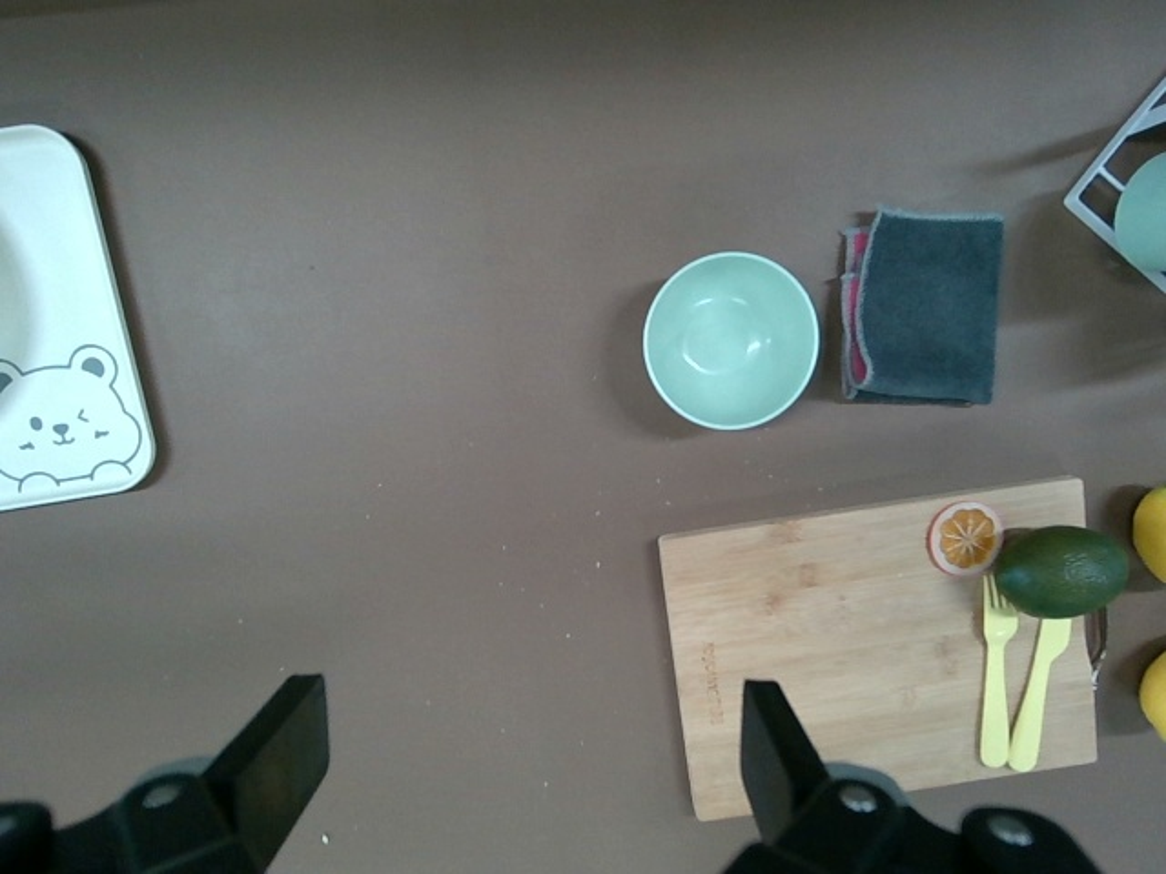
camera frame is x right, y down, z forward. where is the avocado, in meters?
(0.328, 0.090, 0.483)

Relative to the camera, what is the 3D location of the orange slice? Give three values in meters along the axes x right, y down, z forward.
(0.288, 0.073, 0.535)

